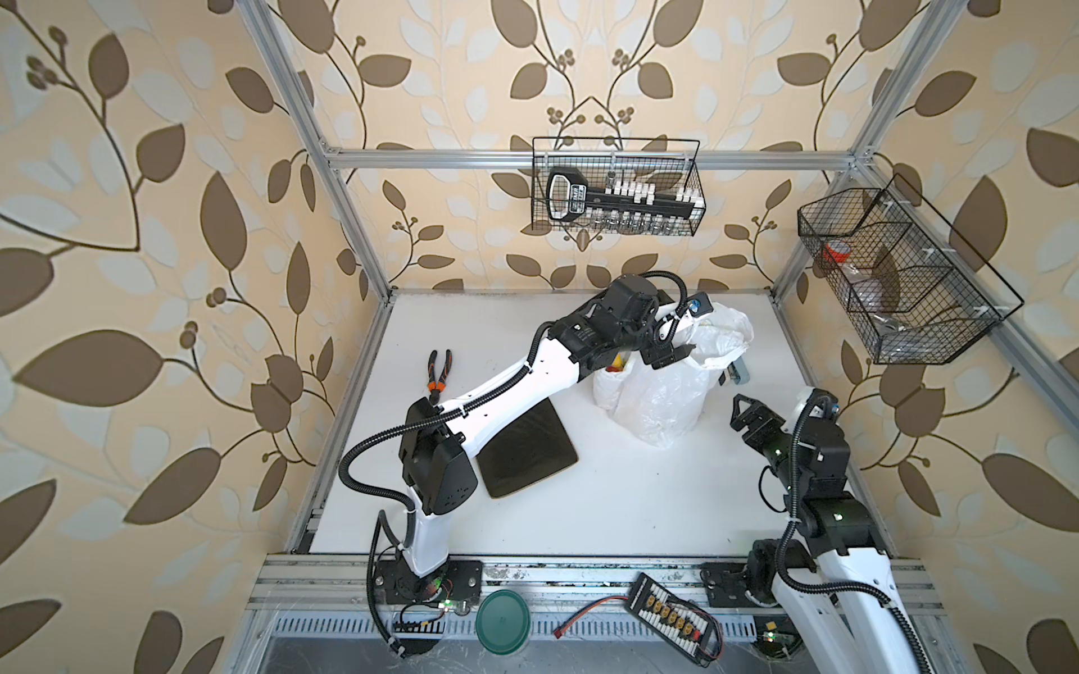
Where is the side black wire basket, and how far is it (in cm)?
(914, 295), 74.8 cm
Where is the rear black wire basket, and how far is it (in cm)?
(656, 196), 83.0 cm
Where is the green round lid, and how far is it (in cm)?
(503, 616), 63.1 cm
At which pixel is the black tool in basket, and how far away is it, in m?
(569, 199), 0.867 m
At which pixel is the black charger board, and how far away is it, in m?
(685, 628), 0.696 m
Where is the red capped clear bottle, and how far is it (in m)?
(837, 250), 0.894 m
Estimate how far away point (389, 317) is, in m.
1.194
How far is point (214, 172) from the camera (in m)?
0.667
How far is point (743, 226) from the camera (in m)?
1.092
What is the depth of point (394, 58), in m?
0.809
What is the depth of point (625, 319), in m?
0.585
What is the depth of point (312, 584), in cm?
76.7
